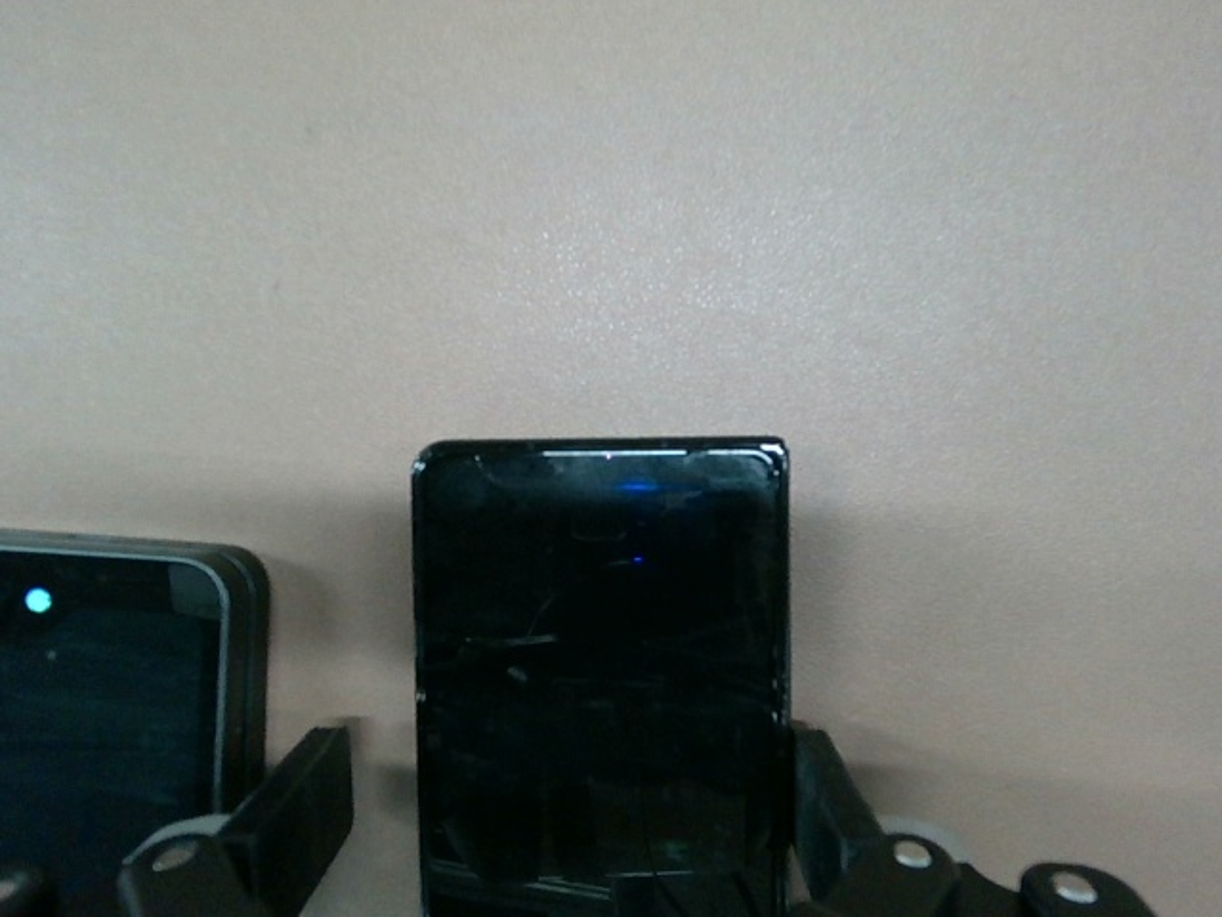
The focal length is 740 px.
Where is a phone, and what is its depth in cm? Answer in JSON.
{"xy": [604, 581], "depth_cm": 13.1}
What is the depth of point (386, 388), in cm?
14.8
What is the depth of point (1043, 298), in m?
0.142
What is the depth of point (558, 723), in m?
0.133
